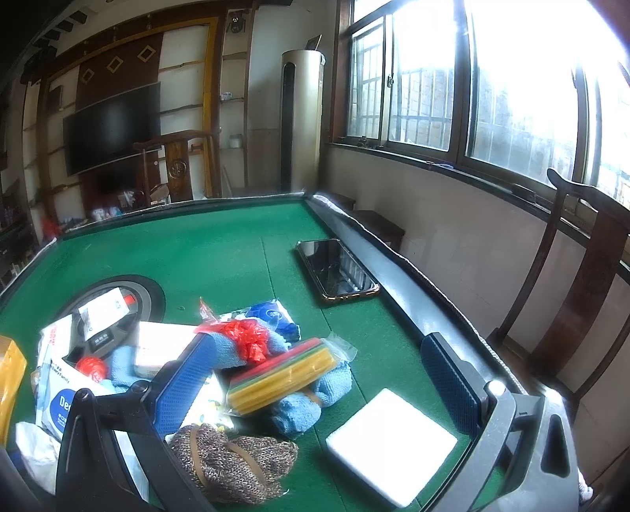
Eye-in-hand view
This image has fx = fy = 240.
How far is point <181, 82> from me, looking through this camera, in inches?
About 61.0 inches from the camera.
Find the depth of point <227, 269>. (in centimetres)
About 36.0 centimetres.
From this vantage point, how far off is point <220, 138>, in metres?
Approximately 1.945 metres.
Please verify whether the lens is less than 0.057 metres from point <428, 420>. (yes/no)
No
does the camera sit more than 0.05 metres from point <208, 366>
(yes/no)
Yes
